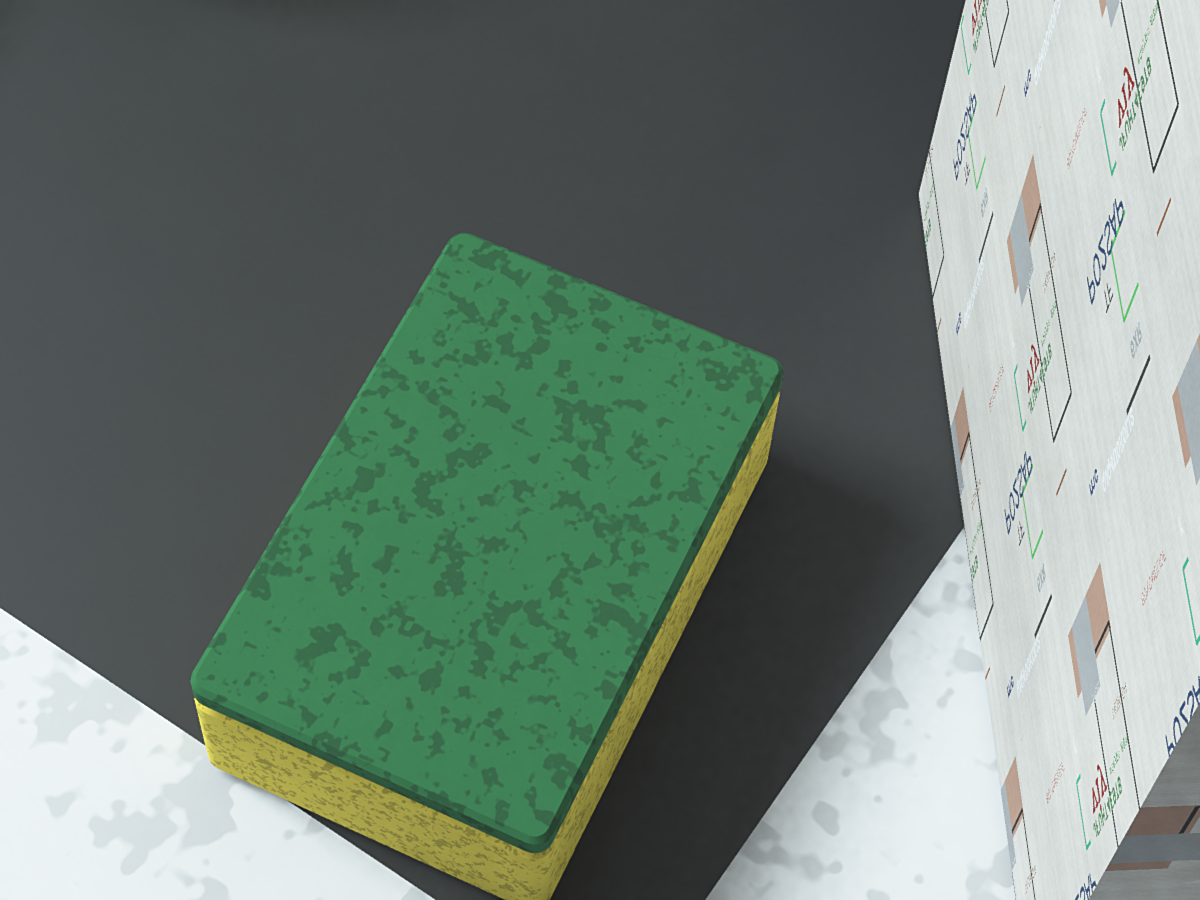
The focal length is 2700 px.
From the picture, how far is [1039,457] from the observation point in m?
0.443

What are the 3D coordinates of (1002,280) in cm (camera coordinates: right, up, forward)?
(7.0, 2.9, 46.8)

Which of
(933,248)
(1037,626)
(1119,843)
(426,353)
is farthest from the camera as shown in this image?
(933,248)

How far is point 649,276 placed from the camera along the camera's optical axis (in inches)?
21.07

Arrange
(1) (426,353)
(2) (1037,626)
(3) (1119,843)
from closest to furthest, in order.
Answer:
(3) (1119,843) → (2) (1037,626) → (1) (426,353)

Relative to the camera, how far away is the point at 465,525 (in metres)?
0.468

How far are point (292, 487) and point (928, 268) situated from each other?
0.134 m

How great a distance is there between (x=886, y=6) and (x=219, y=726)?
0.219m

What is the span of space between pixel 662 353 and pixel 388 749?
0.090m

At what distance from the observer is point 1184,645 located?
36.0cm

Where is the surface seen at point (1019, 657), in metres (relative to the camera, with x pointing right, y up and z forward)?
(0.072, -0.036, 0.464)

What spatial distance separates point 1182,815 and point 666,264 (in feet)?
0.612

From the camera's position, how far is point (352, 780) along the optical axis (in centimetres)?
45.3

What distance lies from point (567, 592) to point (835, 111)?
0.473 ft

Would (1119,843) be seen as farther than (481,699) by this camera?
No

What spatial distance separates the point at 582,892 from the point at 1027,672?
0.284ft

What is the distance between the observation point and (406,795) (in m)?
0.447

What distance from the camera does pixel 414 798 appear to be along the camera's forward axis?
0.447 metres

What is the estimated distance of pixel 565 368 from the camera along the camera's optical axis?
0.484 meters

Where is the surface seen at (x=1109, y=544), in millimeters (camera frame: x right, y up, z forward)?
(75, -14, 398)

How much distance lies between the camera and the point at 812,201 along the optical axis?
1.789 feet

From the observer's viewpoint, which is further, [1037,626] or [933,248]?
[933,248]

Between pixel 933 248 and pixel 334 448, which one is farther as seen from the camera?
pixel 933 248
